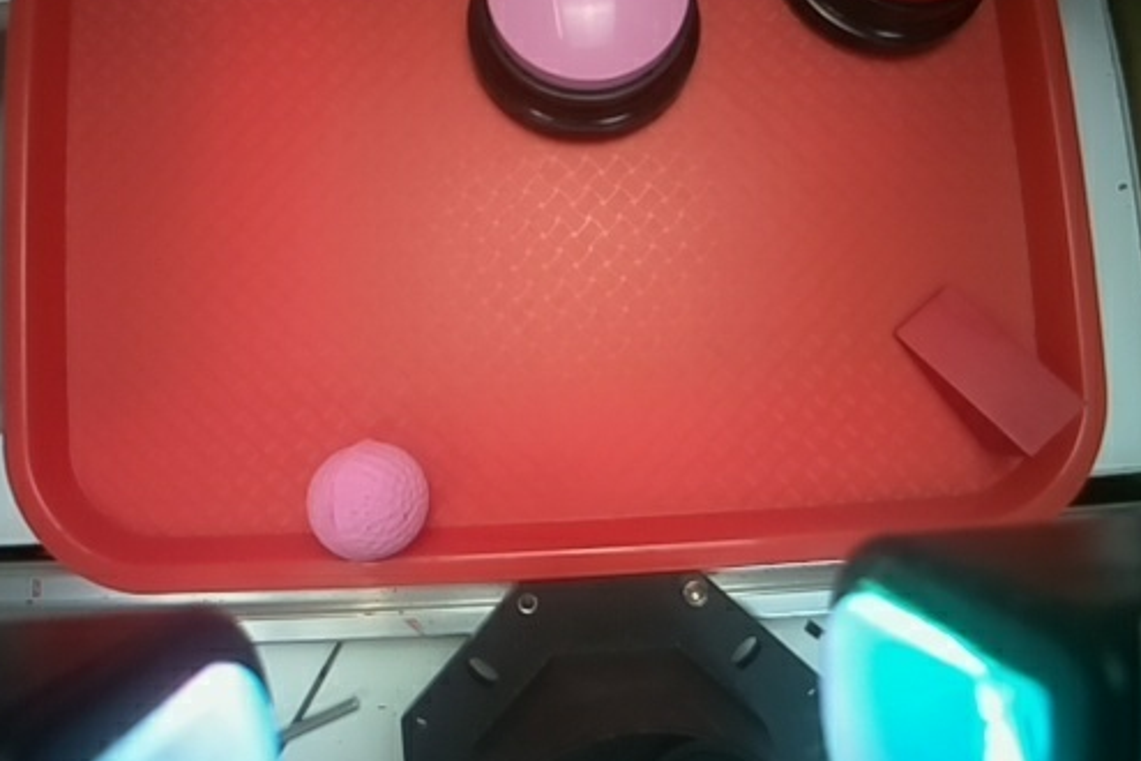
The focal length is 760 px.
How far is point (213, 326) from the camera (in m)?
0.288
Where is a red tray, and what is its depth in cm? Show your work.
Location: (203, 164)
Endpoints: (8, 205), (1084, 205)
Apparent size = 1084 - 8 = 1076 px
True size ≈ 41.7 cm
Depth = focal length · true size / apparent size = 760 · 41.7 / 1076 = 29.5 cm
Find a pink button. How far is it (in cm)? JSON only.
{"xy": [584, 1], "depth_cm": 26.4}
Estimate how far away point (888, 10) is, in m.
0.282
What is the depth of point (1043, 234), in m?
0.294
